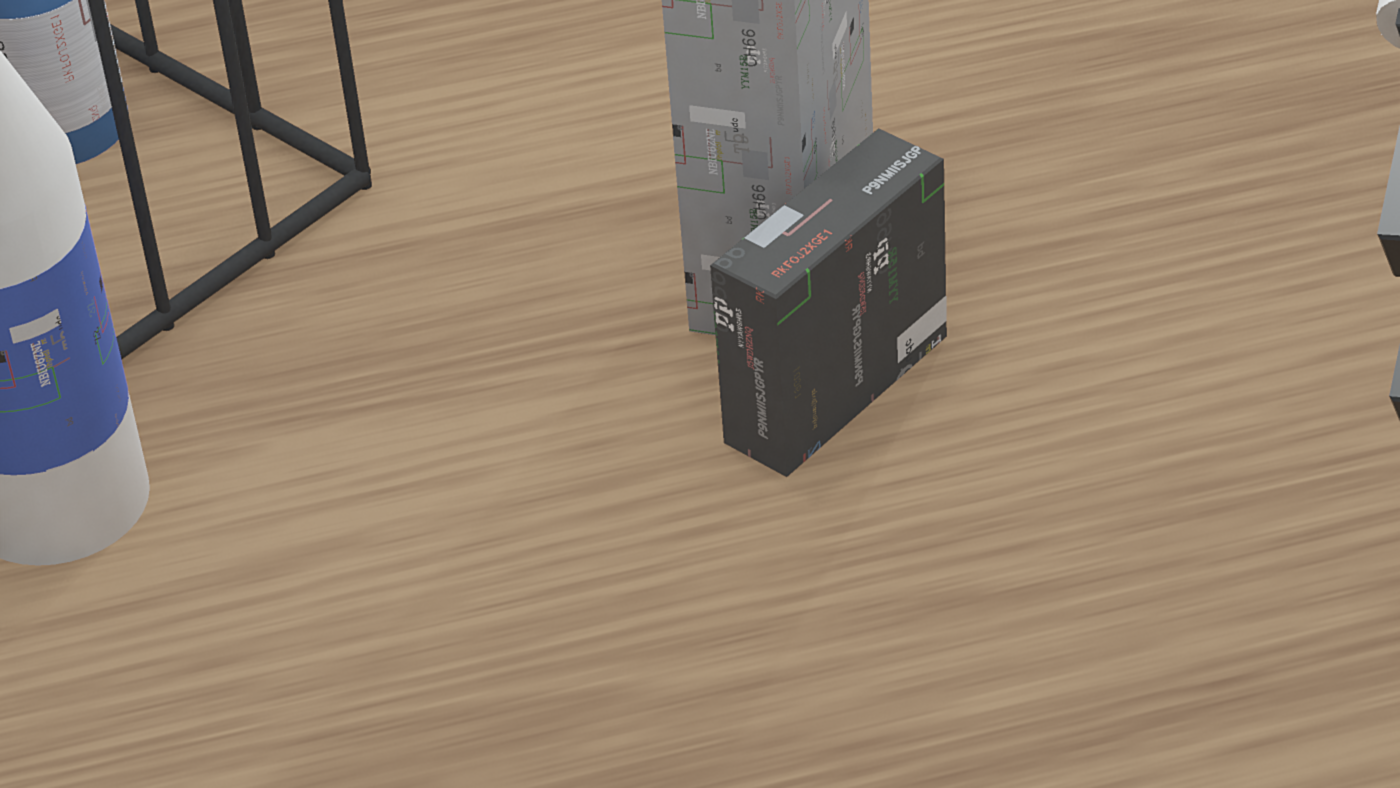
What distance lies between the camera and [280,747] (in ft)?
3.42

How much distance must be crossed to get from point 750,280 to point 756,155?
0.06 m

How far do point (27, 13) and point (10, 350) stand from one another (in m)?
0.20

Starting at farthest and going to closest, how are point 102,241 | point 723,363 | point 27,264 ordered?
1. point 102,241
2. point 723,363
3. point 27,264

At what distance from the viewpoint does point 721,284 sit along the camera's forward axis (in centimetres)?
107.7

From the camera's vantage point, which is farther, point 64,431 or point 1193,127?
point 1193,127

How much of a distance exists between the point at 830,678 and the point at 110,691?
8.66 inches

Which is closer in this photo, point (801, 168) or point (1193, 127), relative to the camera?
point (801, 168)

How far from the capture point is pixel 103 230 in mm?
1227

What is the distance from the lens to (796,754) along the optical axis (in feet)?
3.38

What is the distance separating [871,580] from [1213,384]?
0.462ft

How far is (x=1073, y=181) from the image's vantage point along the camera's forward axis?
121.5cm

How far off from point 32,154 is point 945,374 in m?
0.31

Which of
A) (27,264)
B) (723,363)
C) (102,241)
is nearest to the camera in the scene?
(27,264)

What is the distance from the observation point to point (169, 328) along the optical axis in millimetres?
1185

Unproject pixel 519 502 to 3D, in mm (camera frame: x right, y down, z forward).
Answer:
(-58, 35, 1114)

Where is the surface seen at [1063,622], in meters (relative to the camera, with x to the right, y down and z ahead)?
(0.111, 0.070, 1.062)

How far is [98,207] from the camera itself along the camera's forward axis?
1237mm

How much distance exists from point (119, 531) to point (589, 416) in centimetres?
15.6

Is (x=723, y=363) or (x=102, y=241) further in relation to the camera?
(x=102, y=241)

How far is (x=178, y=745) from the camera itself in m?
1.05

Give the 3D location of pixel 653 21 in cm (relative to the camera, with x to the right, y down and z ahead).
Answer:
(-1.7, -13.9, 129.7)

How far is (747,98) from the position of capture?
3.583 ft
